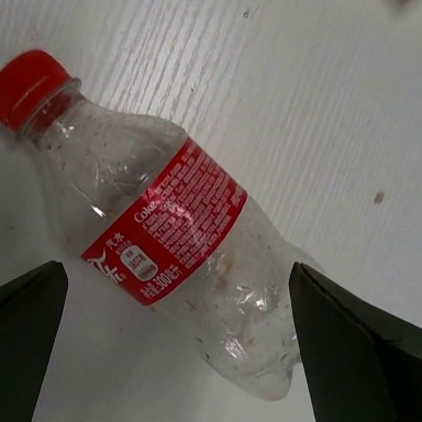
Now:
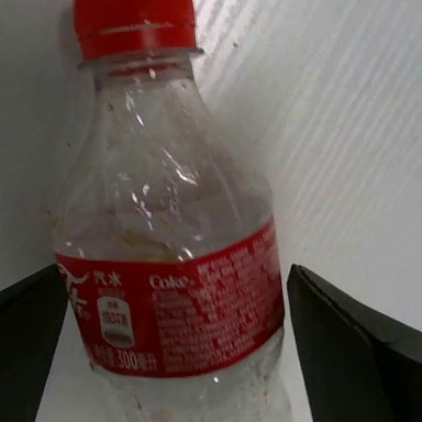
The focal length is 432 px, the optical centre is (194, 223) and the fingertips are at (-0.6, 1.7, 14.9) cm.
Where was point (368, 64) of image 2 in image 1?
[287, 95]
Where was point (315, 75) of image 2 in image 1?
[251, 105]
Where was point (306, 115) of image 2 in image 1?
[250, 133]
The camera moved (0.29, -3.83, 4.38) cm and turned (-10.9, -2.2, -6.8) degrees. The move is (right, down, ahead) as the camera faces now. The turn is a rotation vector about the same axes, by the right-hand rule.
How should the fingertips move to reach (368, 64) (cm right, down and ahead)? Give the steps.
In image 1: (287, 95)
Lens distortion: small
With the camera's turn undone = (287, 95) rotated by (10.9, 2.2, 6.8) degrees = (333, 12)
Shift in y = 12 - 64 = -52 px
Pixels from centre = 12 - 223 = -211 px
Depth = (focal length * move down - pixels from centre * move ahead) / shift = (432 * (-3.83) - (-211) * 4.38) / (-52) = (-1654.56 - (-924.18)) / (-52) = -730.38 / (-52) = 14.0 cm
Right of the camera = (x - centre x) * depth / focal length = (368 - 194) * 14.0 / 432 = 5.6 cm
Down from the camera = (y - centre y) * depth / focal length = (64 - 223) * 14.0 / 432 = -5.2 cm
Offset = (right, down, depth) - fingertips = (5.6, -5.2, 14.0) - (-0.6, 1.7, 14.9) = (6.2, -6.9, -0.9) cm
Between the fingers? no
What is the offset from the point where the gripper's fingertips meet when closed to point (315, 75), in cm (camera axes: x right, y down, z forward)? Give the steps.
In image 1: (251, 105)
Lens distortion: small
With the camera's turn undone = (251, 105) rotated by (10.9, 2.2, 6.8) degrees = (293, 19)
Shift in y = 19 - 75 = -56 px
Pixels from centre = 19 - 223 = -204 px
Depth = (focal length * move down - pixels from centre * move ahead) / shift = (432 * (-3.83) - (-204) * 4.38) / (-56) = (-1654.56 - (-893.52)) / (-56) = -761.04 / (-56) = 13.6 cm
Right of the camera = (x - centre x) * depth / focal length = (315 - 194) * 13.6 / 432 = 3.8 cm
Down from the camera = (y - centre y) * depth / focal length = (75 - 223) * 13.6 / 432 = -4.7 cm
Offset = (right, down, depth) - fingertips = (3.8, -4.7, 13.6) - (-0.6, 1.7, 14.9) = (4.4, -6.4, -1.3) cm
Between the fingers? no
